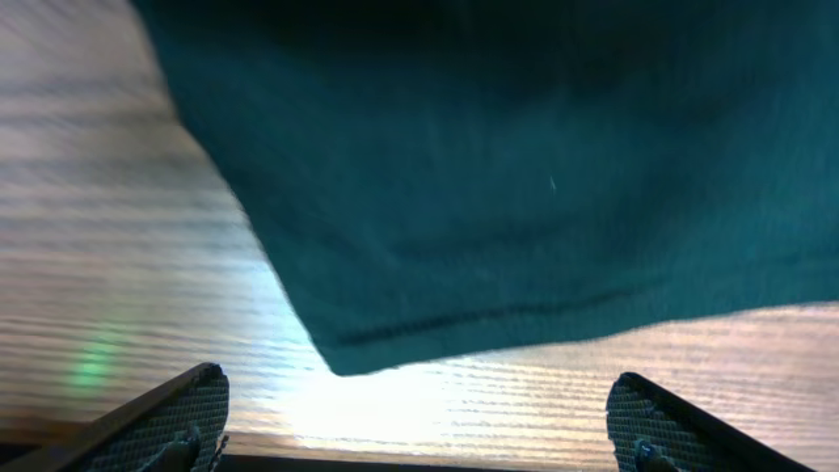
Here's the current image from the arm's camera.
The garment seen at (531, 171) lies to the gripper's right.
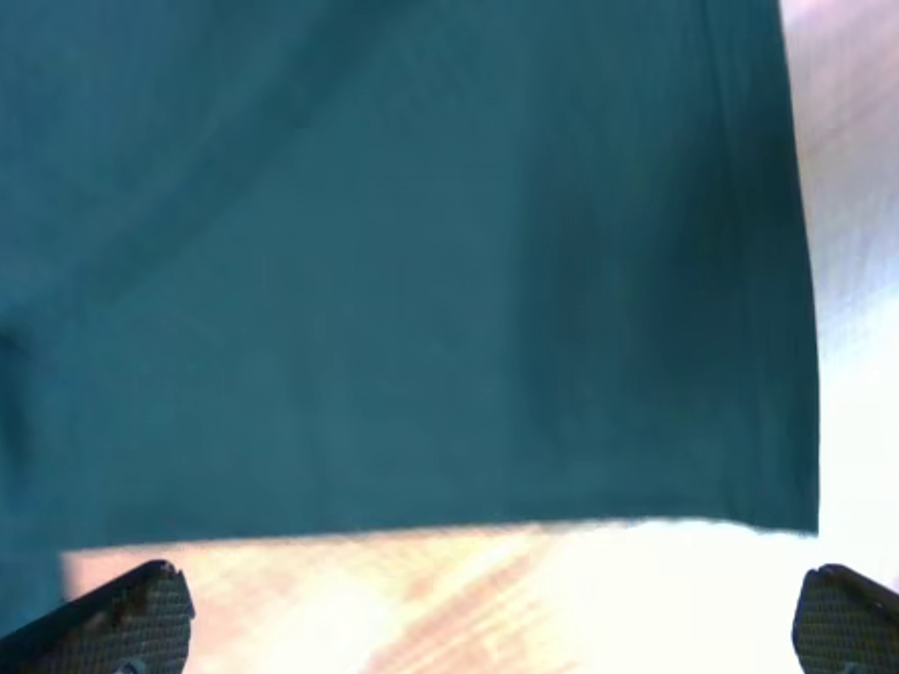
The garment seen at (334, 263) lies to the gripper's left.
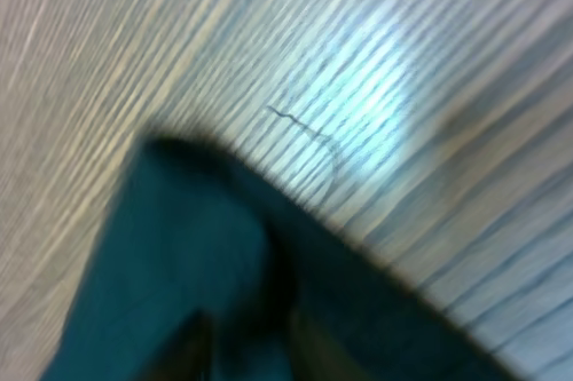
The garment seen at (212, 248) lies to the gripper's left.
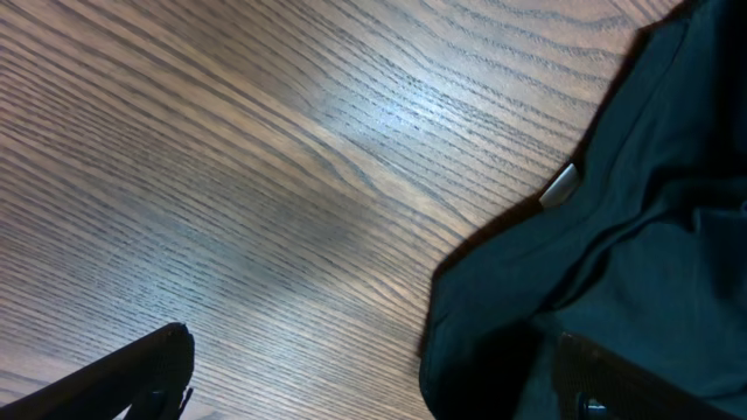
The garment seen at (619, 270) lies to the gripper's right.
